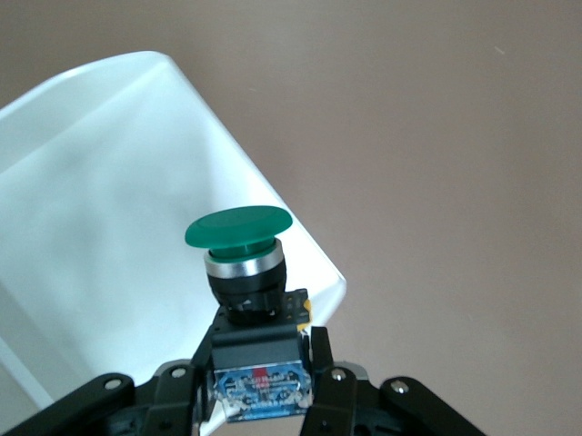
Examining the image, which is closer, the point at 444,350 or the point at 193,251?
the point at 193,251

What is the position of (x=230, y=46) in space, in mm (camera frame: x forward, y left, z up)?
(389, 70, 192)

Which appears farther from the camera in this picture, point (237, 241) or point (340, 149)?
point (340, 149)

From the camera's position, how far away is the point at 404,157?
0.405 metres

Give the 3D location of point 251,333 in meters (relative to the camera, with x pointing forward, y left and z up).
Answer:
(0.124, 0.015, -0.040)

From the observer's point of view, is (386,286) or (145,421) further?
(386,286)

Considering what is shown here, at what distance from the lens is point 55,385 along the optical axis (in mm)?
309

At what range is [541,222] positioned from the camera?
1.383ft

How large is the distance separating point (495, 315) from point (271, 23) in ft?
1.403

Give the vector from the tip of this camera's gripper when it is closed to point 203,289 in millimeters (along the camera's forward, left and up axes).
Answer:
(174, 76, -8)

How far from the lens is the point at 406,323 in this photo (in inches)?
15.77

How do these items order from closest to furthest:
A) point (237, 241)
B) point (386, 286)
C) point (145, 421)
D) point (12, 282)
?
1. point (145, 421)
2. point (237, 241)
3. point (12, 282)
4. point (386, 286)

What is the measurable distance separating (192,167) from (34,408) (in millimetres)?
264

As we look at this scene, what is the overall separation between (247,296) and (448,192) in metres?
0.351

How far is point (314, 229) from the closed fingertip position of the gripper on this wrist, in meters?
0.234

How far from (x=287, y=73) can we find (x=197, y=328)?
0.288 m

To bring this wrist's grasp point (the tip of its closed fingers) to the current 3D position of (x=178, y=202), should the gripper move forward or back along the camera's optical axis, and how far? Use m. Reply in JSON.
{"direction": "forward", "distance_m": 0.177}

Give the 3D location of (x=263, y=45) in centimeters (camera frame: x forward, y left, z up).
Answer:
(39.3, 3.4, 19.5)

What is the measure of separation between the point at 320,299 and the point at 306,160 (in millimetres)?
153

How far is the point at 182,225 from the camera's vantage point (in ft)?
1.114

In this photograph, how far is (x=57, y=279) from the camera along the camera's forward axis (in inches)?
12.63

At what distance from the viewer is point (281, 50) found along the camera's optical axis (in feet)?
1.297

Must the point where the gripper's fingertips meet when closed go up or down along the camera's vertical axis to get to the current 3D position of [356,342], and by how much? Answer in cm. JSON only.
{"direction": "down", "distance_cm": 7.9}

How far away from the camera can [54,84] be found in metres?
0.281

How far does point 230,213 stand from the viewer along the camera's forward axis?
0.495 ft

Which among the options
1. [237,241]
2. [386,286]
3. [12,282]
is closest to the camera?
[237,241]

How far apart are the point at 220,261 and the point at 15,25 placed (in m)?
0.420
